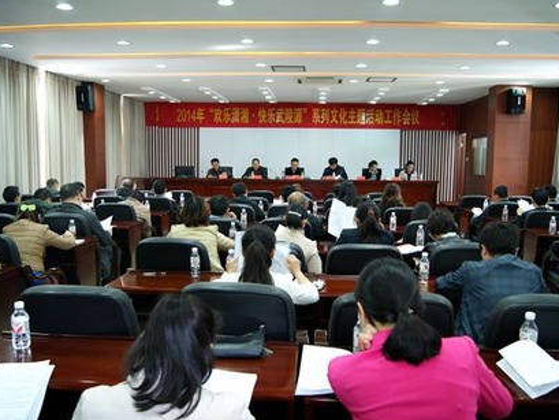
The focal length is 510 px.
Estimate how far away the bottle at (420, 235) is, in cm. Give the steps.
Edge pixels: (421, 224), (419, 246)
True size: about 19.1 cm
Size in pixels = sqrt((421 - 419)^2 + (246 - 224)^2) = 22 px
Depth = focal length * true size / size in pixels = 510 * 19.1 / 22 = 442.8 cm
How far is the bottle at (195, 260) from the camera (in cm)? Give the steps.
Edge pixels: (194, 246), (195, 278)
True size: about 23.4 cm
Size in pixels = sqrt((195 - 194)^2 + (278 - 246)^2) = 32 px
Depth = focal length * true size / size in pixels = 510 * 23.4 / 32 = 372.9 cm
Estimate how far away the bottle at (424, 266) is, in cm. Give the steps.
Edge pixels: (424, 251), (423, 281)
True size: about 20.9 cm
Size in pixels = sqrt((424 - 423)^2 + (281 - 251)^2) = 30 px
Depth = focal length * true size / size in pixels = 510 * 20.9 / 30 = 355.3 cm
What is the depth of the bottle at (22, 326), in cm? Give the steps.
Edge pixels: (18, 300), (22, 351)
True size: about 19.5 cm
Size in pixels = sqrt((22 - 18)^2 + (351 - 300)^2) = 51 px
Depth = focal length * true size / size in pixels = 510 * 19.5 / 51 = 195.0 cm
